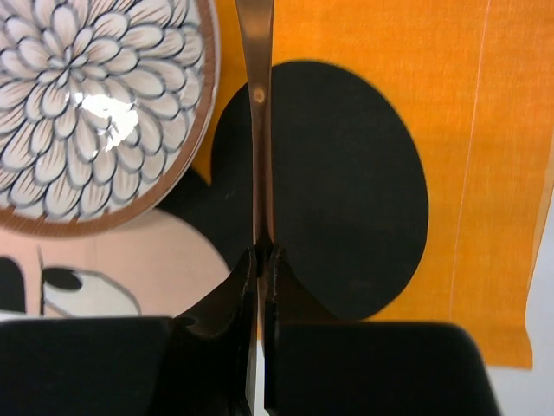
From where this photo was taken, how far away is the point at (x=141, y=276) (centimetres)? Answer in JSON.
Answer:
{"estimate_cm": 23.3}
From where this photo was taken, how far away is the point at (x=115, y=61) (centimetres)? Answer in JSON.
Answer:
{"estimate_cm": 20.4}
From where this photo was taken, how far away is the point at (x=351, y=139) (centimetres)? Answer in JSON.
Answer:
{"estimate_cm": 20.5}
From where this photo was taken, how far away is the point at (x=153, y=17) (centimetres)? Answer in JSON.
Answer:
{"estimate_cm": 19.7}
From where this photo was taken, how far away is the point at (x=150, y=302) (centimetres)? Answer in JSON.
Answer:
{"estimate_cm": 23.6}
